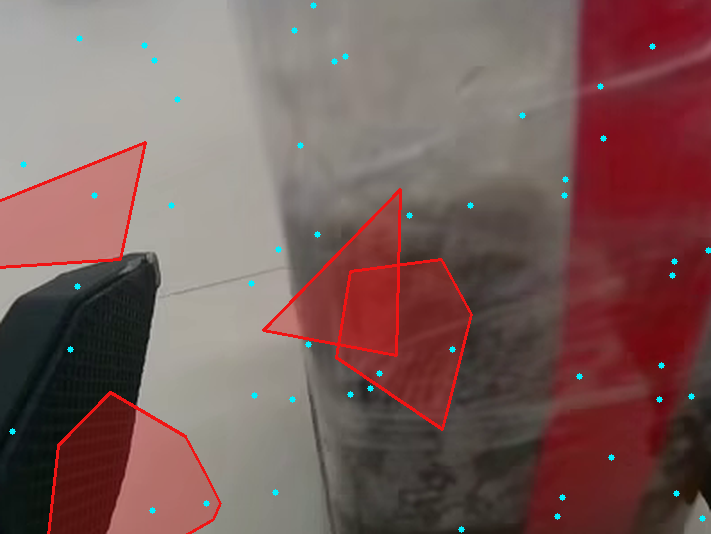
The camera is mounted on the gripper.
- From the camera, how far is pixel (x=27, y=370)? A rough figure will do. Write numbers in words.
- six centimetres
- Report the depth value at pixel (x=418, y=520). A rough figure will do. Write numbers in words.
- seven centimetres
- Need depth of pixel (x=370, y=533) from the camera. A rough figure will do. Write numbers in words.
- seven centimetres
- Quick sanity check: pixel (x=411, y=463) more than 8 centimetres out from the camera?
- no
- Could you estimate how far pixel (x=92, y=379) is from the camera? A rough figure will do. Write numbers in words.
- eight centimetres
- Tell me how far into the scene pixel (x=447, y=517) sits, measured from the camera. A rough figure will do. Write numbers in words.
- seven centimetres
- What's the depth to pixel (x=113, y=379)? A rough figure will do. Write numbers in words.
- eight centimetres
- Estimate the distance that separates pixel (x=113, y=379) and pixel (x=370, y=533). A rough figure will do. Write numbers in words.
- three centimetres
